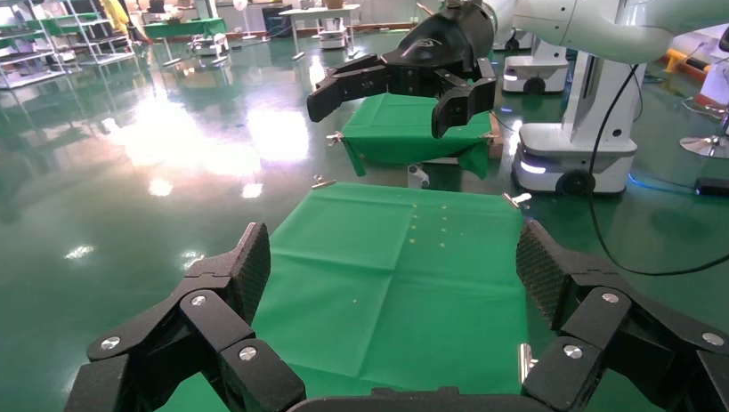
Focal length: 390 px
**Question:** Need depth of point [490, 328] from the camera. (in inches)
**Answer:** roughly 27.6 inches

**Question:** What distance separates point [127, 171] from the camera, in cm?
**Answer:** roughly 299.4 centimetres

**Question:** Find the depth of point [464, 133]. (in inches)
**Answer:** roughly 61.8 inches

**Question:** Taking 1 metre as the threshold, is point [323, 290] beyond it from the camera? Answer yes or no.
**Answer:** no

